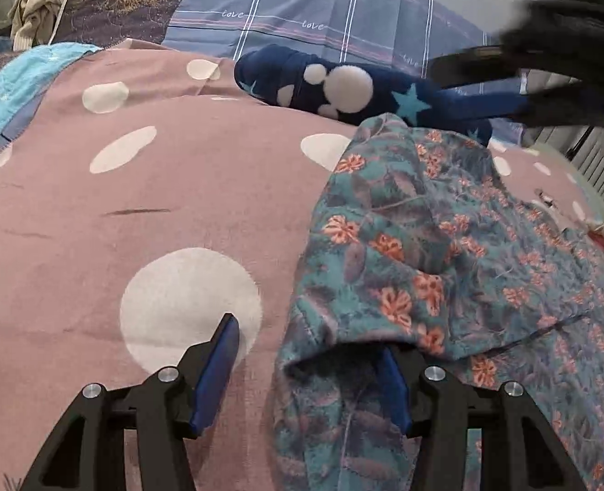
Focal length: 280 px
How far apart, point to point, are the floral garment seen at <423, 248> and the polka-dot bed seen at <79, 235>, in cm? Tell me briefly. Straight line: 19.0 cm.
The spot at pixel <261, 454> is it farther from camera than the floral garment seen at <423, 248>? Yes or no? No.
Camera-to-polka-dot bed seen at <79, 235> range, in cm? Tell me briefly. It's about 12.9 cm away.
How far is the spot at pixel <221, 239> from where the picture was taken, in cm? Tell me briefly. The spot at pixel <221, 239> sits about 15.0 cm away.
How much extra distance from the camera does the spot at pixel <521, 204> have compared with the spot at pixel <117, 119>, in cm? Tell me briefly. The spot at pixel <521, 204> is farther by 6.4 cm.
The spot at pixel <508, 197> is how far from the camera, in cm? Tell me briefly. Estimated at 32.4 cm.
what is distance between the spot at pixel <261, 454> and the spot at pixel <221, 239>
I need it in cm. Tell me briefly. It's about 10.9 cm.
